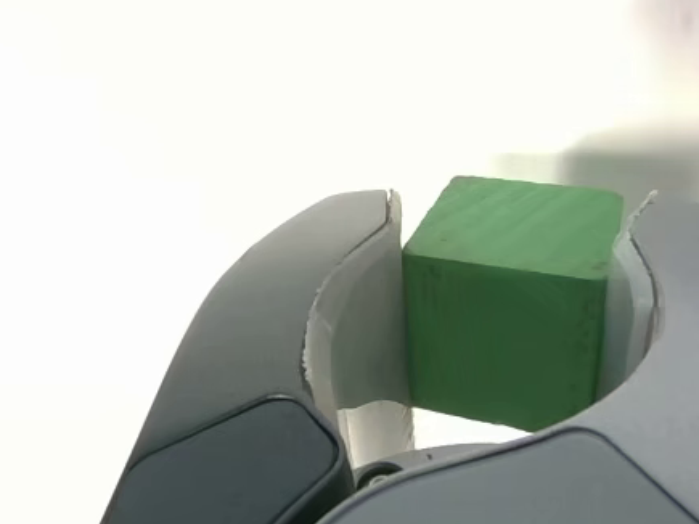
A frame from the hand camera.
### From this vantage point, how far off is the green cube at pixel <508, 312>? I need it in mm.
approximately 108 millimeters

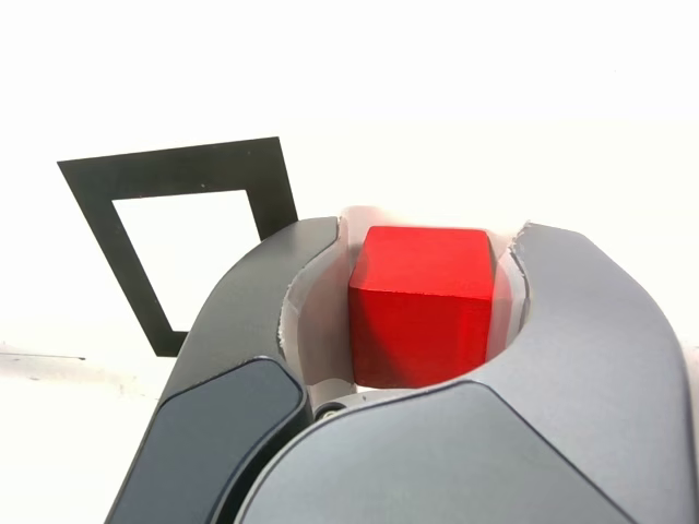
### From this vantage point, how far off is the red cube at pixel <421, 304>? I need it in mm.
approximately 114 millimeters

